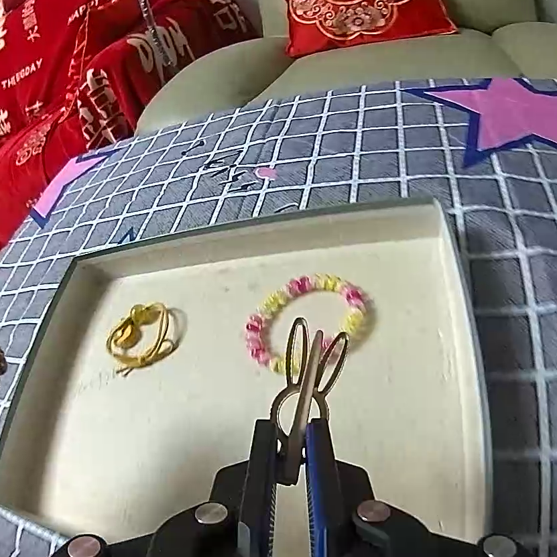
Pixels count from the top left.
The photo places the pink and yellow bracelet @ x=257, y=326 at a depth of 247 millimetres.
